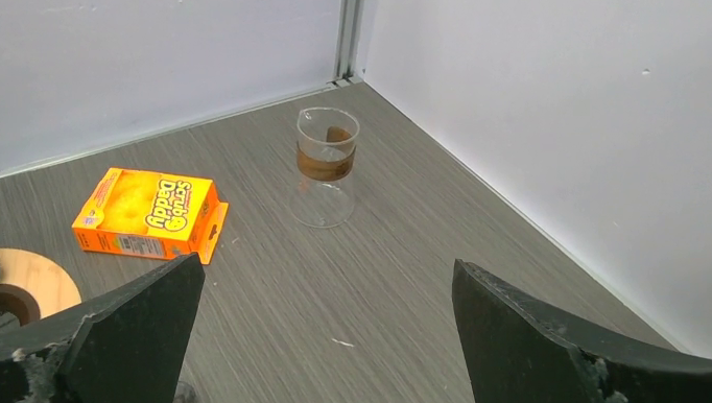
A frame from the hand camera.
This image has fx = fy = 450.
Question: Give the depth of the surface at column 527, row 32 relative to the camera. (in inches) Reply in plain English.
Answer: From where the picture was taken, the surface at column 527, row 32 is about 22.8 in away.

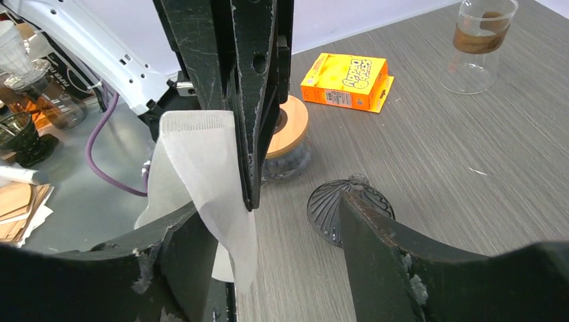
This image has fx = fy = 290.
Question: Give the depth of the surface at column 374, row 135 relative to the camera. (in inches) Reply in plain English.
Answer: From where the picture was taken, the surface at column 374, row 135 is about 19.4 in away.

